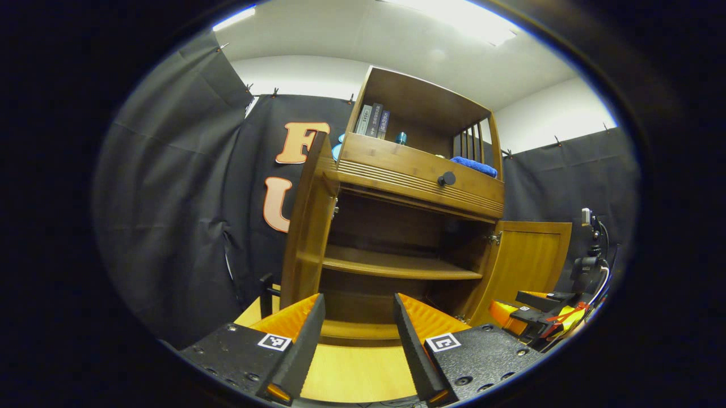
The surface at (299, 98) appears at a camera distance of 47.7 centimeters.
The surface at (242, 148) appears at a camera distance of 44.4 centimeters.
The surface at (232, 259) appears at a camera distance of 43.4 centimeters.
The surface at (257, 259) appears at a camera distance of 44.6 centimeters.
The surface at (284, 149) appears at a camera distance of 46.2 centimeters.
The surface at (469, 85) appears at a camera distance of 49.7 centimeters.
